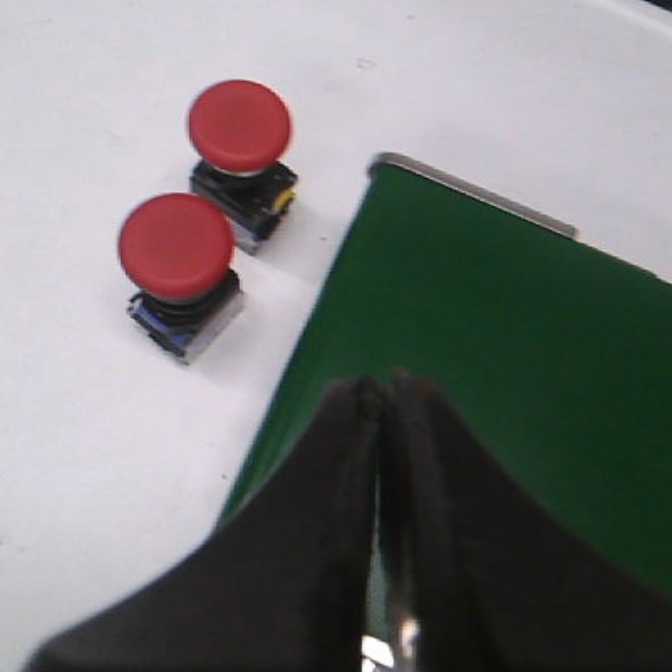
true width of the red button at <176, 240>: 0.037 meters
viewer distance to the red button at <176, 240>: 0.277 meters
